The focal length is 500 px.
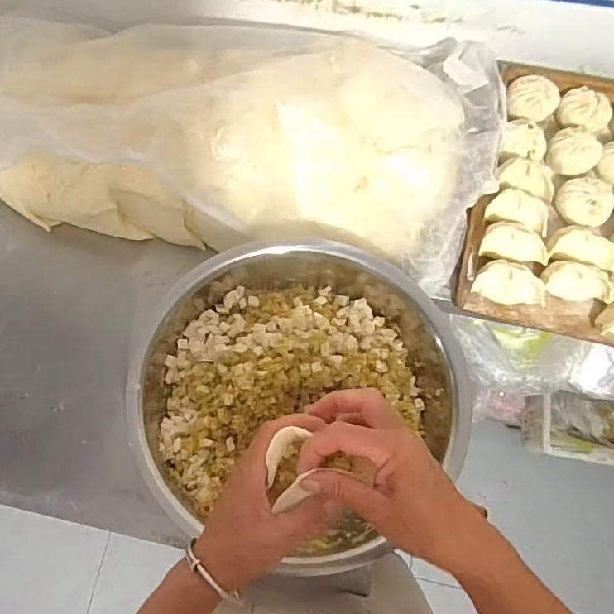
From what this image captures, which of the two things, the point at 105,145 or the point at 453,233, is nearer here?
the point at 105,145

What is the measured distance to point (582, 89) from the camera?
81.1cm

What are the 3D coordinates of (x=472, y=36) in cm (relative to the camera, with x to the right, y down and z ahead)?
(24.3, -40.4, 83.8)

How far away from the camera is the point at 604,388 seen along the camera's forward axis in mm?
1029

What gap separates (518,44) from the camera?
33.31 inches

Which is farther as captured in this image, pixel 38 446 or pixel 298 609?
pixel 38 446

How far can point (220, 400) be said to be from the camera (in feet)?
1.89

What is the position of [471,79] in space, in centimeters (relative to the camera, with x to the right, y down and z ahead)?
(23.3, -32.6, 80.0)

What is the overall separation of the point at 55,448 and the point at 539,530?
1.30m

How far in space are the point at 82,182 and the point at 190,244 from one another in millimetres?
173

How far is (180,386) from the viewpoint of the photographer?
636 mm

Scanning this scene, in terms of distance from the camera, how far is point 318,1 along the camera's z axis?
0.82 m

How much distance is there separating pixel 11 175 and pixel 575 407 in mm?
1282

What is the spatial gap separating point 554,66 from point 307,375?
647mm

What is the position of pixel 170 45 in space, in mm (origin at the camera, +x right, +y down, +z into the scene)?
(-209, -391, 776)

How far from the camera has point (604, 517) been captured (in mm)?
1446

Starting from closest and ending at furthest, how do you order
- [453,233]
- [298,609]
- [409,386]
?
1. [298,609]
2. [409,386]
3. [453,233]

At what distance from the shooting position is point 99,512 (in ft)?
2.00

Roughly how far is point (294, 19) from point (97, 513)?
0.80 metres

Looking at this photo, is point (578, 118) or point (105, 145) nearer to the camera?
point (105, 145)

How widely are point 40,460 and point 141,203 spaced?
386 mm

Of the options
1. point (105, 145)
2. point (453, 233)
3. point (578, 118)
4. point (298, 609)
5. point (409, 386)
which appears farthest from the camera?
point (578, 118)

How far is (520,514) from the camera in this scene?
55.24 inches
